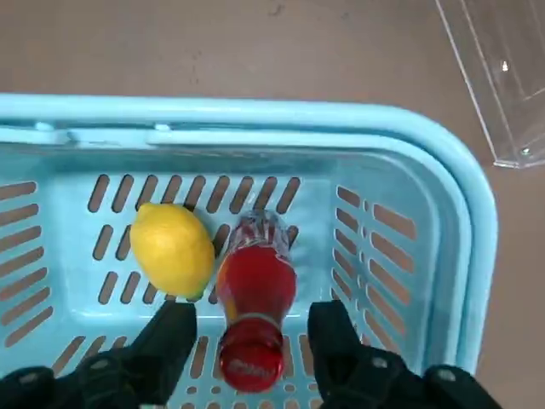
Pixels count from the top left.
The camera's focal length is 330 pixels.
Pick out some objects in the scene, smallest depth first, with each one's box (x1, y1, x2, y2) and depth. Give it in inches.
1. red plastic bottle: [216, 210, 296, 393]; 7.4 in
2. light blue plastic basket: [0, 95, 497, 409]; 7.7 in
3. yellow lemon: [129, 203, 215, 298]; 10.2 in
4. clear plastic container: [437, 0, 545, 168]; 11.5 in

